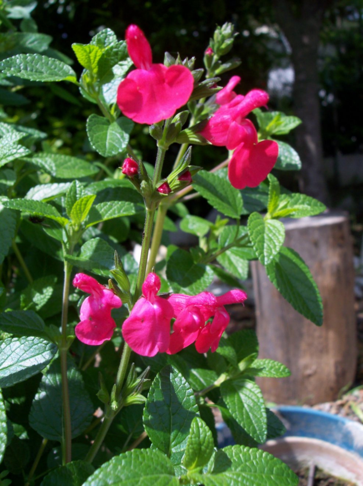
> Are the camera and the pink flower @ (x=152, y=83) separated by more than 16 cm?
Yes
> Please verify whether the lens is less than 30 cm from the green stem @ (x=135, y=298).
Yes
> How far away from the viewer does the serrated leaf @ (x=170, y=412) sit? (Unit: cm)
21.9 cm
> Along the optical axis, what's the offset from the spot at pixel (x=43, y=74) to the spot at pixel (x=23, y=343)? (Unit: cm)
-3.5 cm
